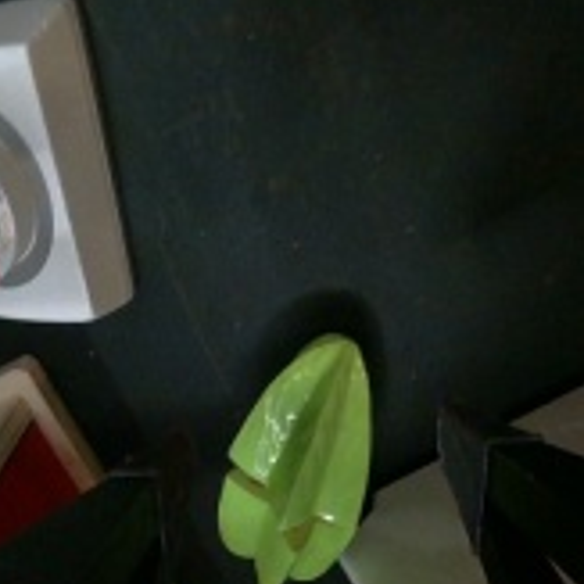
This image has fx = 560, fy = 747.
The camera depth at pixel (145, 231) is 19.5 cm.
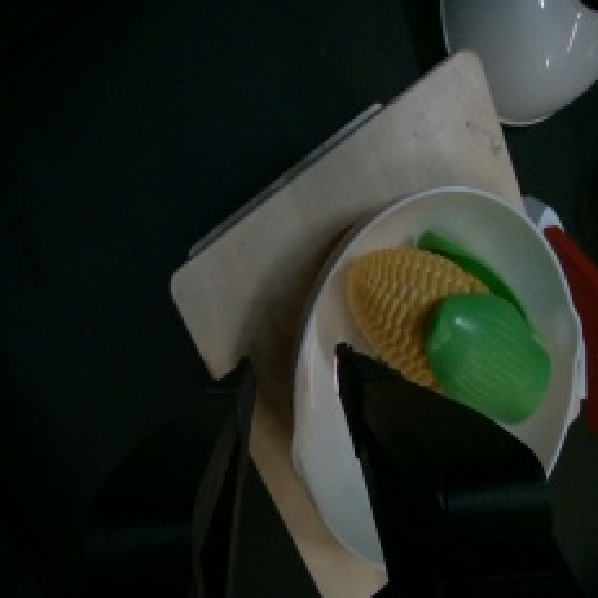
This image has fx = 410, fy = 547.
The camera depth at pixel (311, 53) is 26.7 cm.
